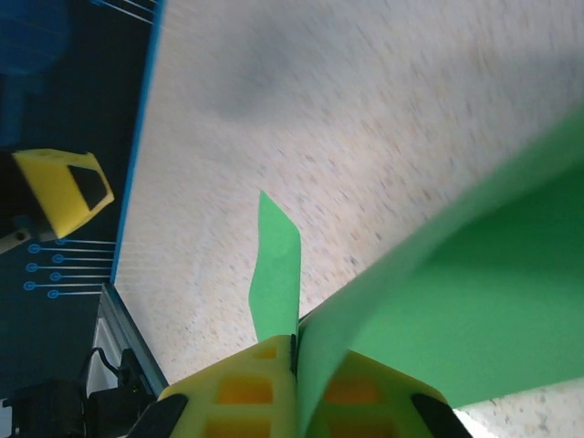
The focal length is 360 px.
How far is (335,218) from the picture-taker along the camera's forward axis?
259 millimetres

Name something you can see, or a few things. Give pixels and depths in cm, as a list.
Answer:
- paper [474,301]: 17.9 cm

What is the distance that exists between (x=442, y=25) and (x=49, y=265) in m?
0.741

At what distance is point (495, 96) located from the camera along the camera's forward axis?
0.181 meters

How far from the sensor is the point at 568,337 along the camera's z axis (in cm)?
15.0

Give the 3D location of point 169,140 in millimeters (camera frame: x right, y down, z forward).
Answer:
(-182, -120, 522)

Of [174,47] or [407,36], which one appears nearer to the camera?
[407,36]

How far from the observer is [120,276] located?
0.649 metres

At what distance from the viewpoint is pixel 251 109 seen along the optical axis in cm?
35.8

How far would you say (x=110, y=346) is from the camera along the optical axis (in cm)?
65.5

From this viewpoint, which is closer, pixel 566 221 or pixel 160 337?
pixel 566 221

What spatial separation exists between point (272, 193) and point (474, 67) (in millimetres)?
183

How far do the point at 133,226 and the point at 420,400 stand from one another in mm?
632

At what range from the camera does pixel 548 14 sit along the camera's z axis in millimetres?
167

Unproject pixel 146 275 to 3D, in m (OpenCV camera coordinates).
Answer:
(-0.226, 0.081, 0.548)

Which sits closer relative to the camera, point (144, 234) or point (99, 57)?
point (144, 234)

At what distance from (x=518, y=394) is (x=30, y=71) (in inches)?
29.40

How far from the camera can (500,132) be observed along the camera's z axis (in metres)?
0.179
